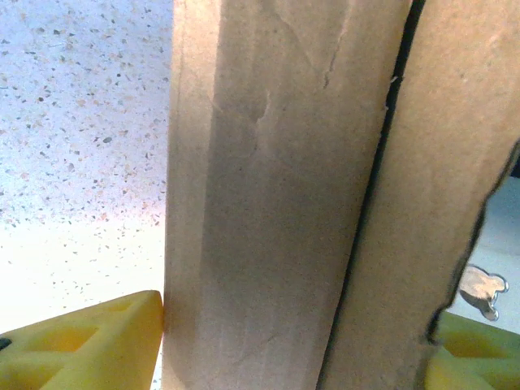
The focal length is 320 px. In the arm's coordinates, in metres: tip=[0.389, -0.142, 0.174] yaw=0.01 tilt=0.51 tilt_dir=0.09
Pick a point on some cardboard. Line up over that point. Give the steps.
Cardboard: at (280, 81)
Where the gripper would land: (264, 310)
Gap right in the picture ≈ -0.003 m
Gap up in the picture ≈ 0.065 m
Picture right, in the arm's axes = (cos(yaw), sin(yaw)) = (cos(0.01), sin(0.01)) = (1.000, 0.010)
Picture up, in the arm's axes = (-sin(yaw), cos(yaw)) = (-0.010, 1.000)
Move = gap right × picture right + gap up × picture up = -0.003 × (1.000, 0.010) + 0.065 × (-0.010, 1.000) = (-0.004, 0.065) m
New position = tip + move = (0.389, -0.142) + (-0.004, 0.065) = (0.385, -0.077) m
Distance to move = √((-0.004)² + 0.065²) = 0.065 m
Lined up before the move (within 0.02 m)? 0.065 ≥ 0.02, so no
